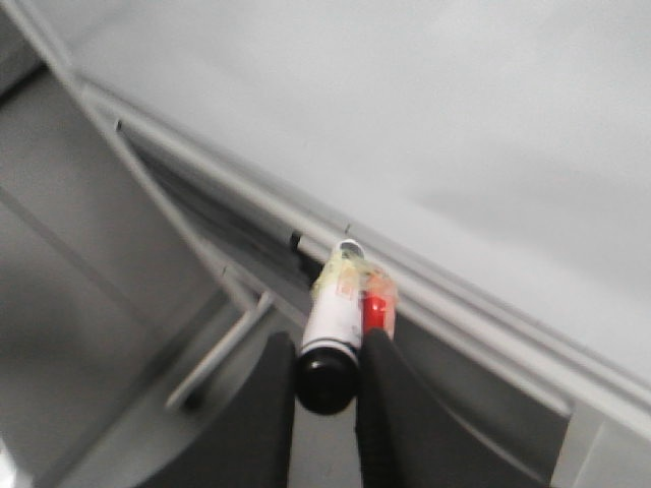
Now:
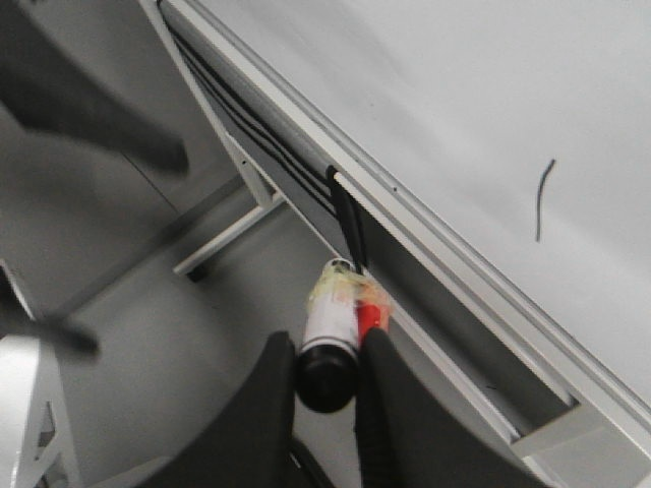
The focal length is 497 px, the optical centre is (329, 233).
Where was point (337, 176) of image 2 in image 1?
[299, 245]
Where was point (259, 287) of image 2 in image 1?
hidden
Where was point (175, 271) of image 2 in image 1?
[168, 406]
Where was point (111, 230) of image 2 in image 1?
[97, 371]
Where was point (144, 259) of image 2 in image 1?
[135, 398]
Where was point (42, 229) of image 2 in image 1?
[25, 380]
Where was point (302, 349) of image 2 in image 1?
on the gripper
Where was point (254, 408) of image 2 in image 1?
on the gripper
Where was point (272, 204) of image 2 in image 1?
[259, 311]
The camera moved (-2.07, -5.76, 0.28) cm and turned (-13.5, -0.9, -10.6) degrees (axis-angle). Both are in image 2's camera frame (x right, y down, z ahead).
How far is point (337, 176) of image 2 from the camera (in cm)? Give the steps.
Same point in image 1: (299, 245)
Lens distortion: small
Corrected for the turn = (299, 245) rotated by (13.5, 0.9, 10.6) degrees = (315, 122)
Disparity in y = 122 - 176 = -54 px
Pixels from centre = 122 - 233 = -111 px
Depth = (focal length * move down - pixels from centre * move ahead) / disparity = (497 * (-5.76) - (-111) * 0.28) / (-54) = (-2862.72 - (-31.08)) / (-54) = -2831.64 / (-54) = 52.4 cm
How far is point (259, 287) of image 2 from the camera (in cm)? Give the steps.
Same point in image 1: hidden, so can't triangulate
Estimated depth ~ 130.8 cm
